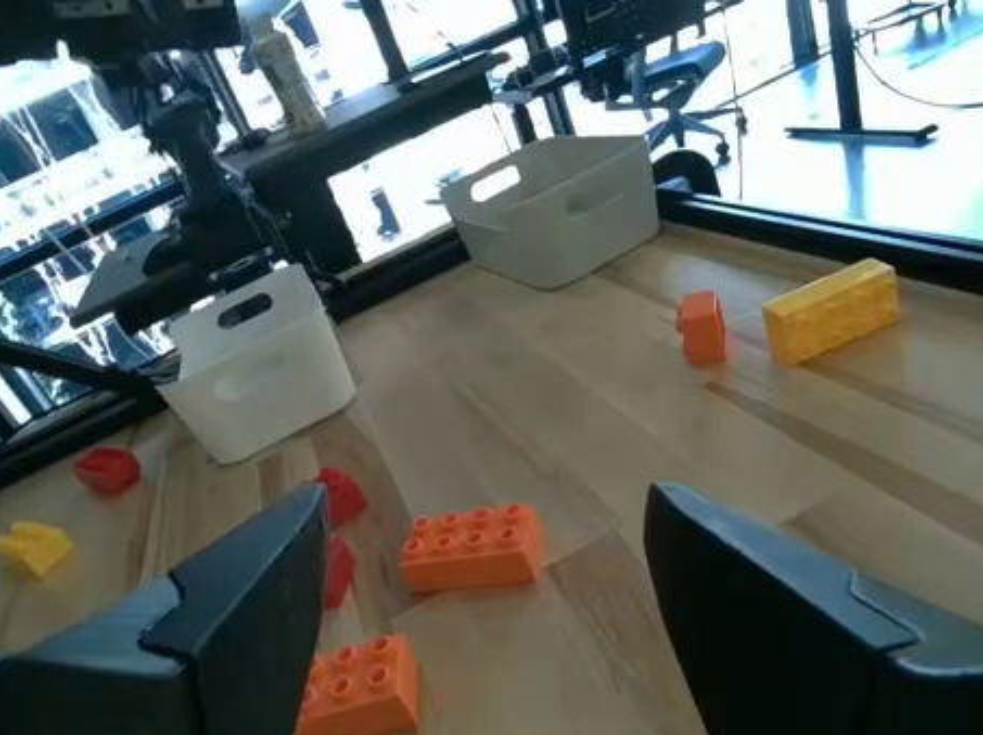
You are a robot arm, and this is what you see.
[request] If the items were numbered upward starting from the bottom of the picture, which of the red block seen at (x=343, y=491) or the yellow block seen at (x=840, y=306) gets the smaller number?
[reply] The red block
[request] Suppose the image is a map with north at the top. Is the yellow block seen at (x=840, y=306) north of the orange block seen at (x=359, y=705)?
[reply] Yes
[request] If a scanner swept across the photo starting from its left edge, which would it reach first, the orange block seen at (x=359, y=705) or the yellow block seen at (x=840, y=306)?
[reply] The orange block
[request] Would the orange block seen at (x=359, y=705) need a longer hook than the red block seen at (x=343, y=491) to pull it in to the camera?
[reply] No
[request] To increase the gap between the red block seen at (x=343, y=491) and the yellow block seen at (x=840, y=306) by moving only the red block seen at (x=343, y=491), do I sweep it left or right in the image?
[reply] Left
